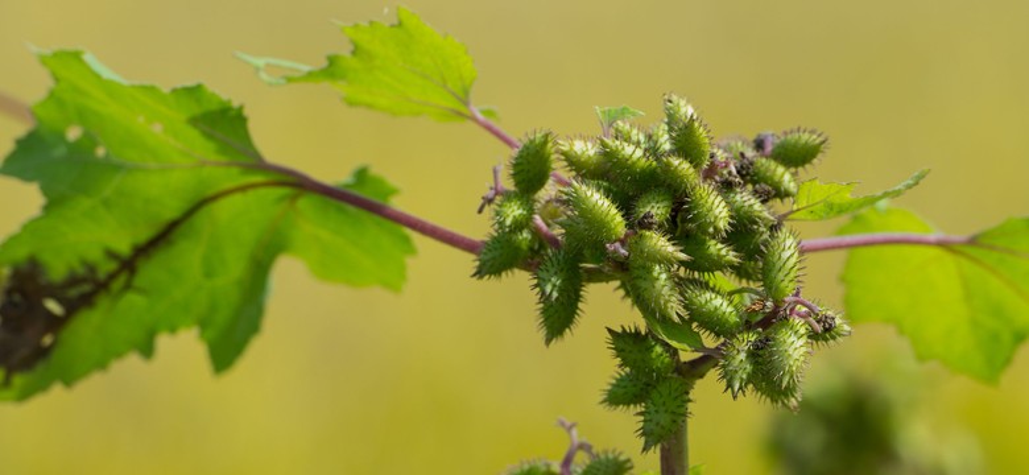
Which one is closer up, the point at x=917, y=294 or the spiny bur at x=558, y=293?
Answer:
The spiny bur at x=558, y=293.
Which one is closer up, the cluster of burs at x=668, y=253 or the point at x=120, y=136?
Answer:
The cluster of burs at x=668, y=253.
What depth would a depth sensor at the camera report for the point at x=723, y=244? Round it.
Answer:
18 in.
How far back from the lens is the point at x=805, y=193? Round it.
Answer:
19 in.
